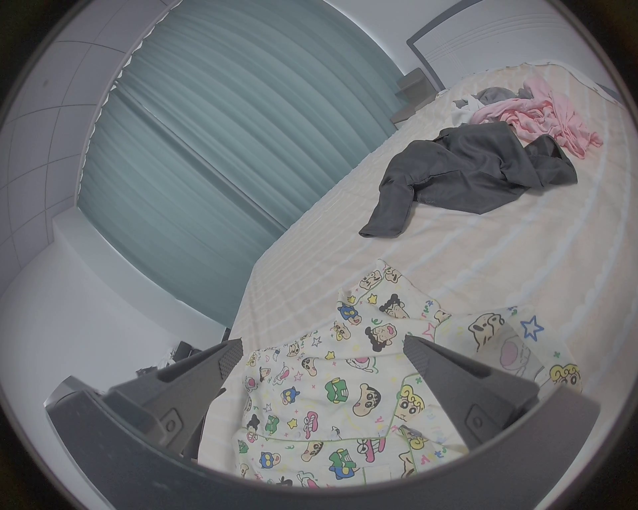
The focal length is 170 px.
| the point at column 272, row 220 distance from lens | 145 cm |
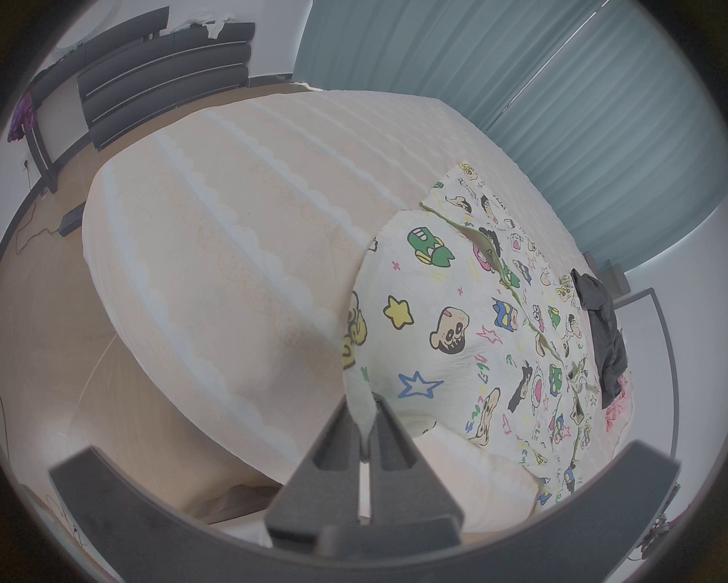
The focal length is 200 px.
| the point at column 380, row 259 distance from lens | 15 cm |
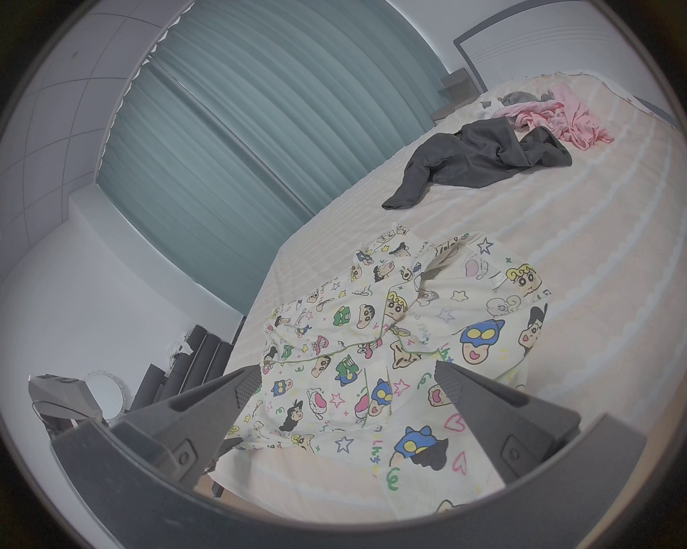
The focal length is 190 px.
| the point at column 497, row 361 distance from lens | 14 cm |
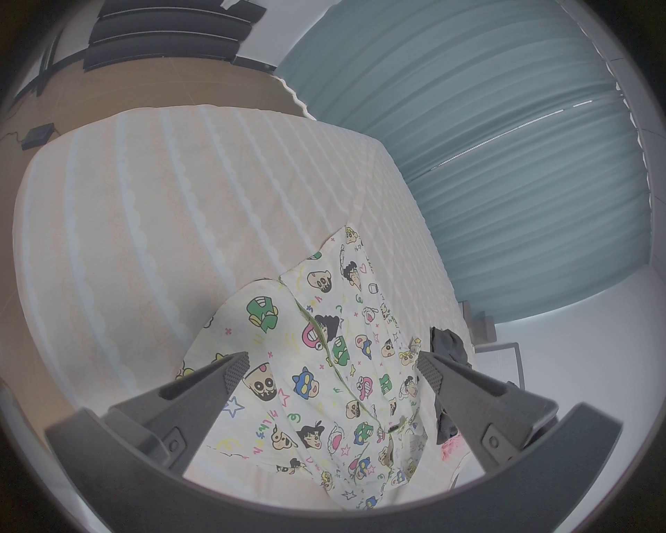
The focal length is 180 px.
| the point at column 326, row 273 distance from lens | 31 cm |
